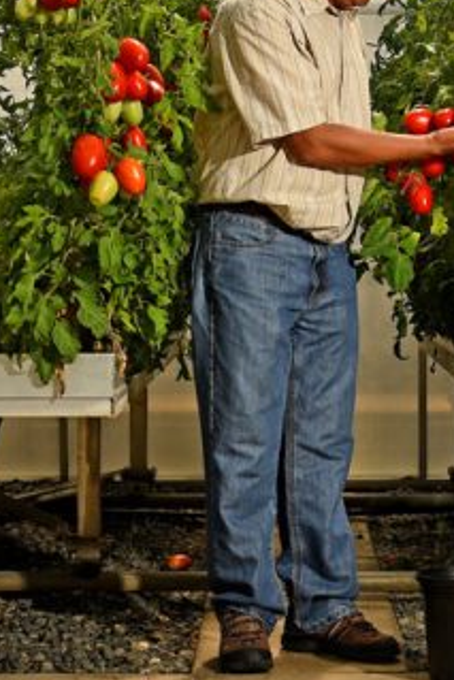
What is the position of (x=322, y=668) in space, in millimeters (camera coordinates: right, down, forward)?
(216, 734, 4451)

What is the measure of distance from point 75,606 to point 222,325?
1086 mm

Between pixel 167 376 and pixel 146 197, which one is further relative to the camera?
pixel 167 376

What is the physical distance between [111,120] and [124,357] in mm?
651

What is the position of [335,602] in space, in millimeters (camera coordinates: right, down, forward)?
(250, 601, 4556)

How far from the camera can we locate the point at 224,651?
4.39 metres

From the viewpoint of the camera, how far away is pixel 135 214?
4.78 meters

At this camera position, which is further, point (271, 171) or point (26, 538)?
point (26, 538)

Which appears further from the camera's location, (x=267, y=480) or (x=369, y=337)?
(x=369, y=337)

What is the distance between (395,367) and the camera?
7116 mm

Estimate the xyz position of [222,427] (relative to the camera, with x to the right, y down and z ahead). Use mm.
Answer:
(-9, 192, 4358)

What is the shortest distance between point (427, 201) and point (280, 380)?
563 mm

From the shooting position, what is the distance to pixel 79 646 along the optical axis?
4665 millimetres

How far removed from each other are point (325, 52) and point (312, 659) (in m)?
1.38

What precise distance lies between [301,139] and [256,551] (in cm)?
92

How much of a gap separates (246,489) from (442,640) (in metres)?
0.54

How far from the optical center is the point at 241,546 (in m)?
4.37

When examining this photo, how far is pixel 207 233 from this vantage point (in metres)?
4.39

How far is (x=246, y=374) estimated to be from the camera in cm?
433

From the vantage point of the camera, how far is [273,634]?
191 inches

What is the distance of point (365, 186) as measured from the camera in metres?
4.94
